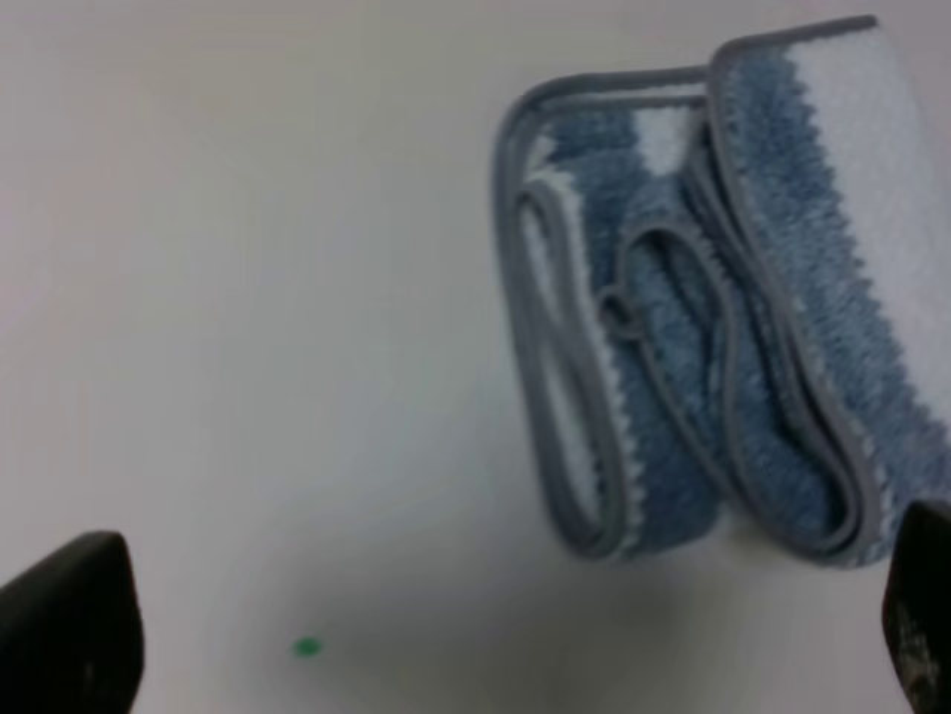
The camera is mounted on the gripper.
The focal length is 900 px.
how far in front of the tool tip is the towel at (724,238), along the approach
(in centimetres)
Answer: Measured along the approach axis, the fingertips are short of the towel at (724,238) by 19.4 cm.
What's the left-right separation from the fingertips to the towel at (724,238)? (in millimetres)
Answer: The horizontal offset in the image from the tool tip to the towel at (724,238) is 79 mm right.
